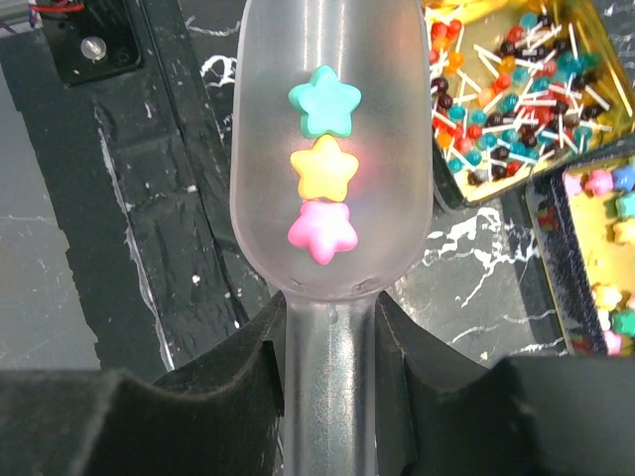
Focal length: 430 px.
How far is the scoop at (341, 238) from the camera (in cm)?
11.7
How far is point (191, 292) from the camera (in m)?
0.365
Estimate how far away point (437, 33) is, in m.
0.378
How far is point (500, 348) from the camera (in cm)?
38.2
